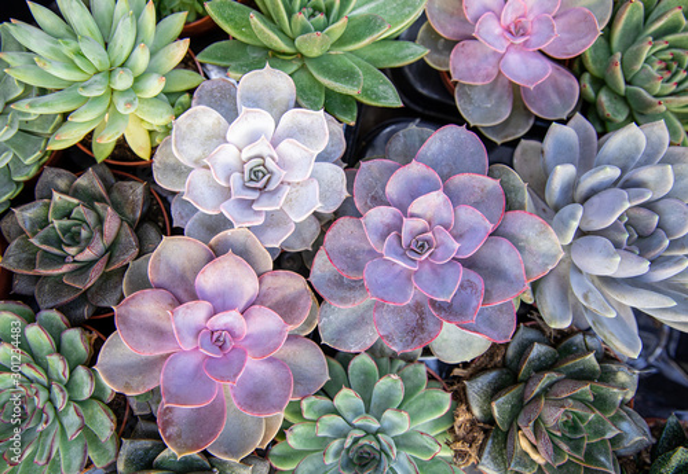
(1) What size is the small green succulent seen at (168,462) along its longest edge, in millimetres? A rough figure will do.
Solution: 76 millimetres
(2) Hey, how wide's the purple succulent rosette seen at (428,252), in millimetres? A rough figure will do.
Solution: 108 millimetres
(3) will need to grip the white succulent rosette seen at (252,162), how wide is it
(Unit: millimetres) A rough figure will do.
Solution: 90 millimetres
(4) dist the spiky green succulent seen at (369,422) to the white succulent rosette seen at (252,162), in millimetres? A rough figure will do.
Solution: 142 millimetres
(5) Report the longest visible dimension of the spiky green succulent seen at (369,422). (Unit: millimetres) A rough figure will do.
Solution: 98 millimetres
